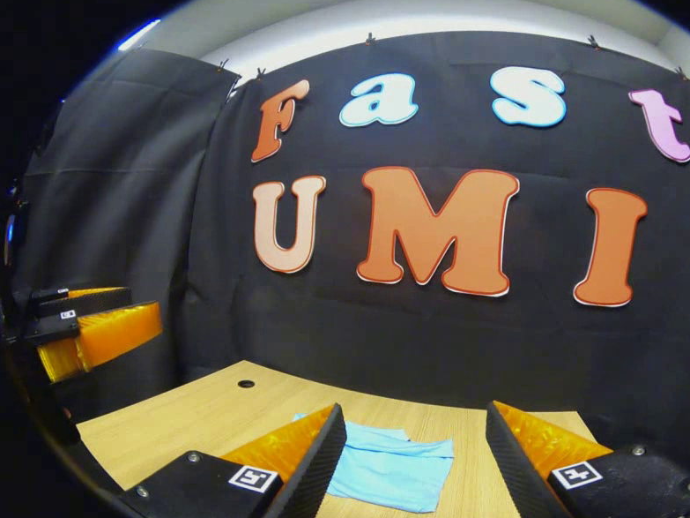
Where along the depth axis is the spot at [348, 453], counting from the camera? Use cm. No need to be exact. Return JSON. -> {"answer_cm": 42}
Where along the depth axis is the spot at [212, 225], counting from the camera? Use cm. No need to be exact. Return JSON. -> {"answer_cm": 91}
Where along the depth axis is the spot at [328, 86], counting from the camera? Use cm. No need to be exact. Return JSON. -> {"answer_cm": 80}
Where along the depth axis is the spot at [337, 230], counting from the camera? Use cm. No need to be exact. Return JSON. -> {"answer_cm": 72}
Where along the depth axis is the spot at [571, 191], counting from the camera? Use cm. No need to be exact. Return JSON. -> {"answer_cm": 47}
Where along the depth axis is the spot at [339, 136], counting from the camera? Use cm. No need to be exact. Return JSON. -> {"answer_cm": 75}
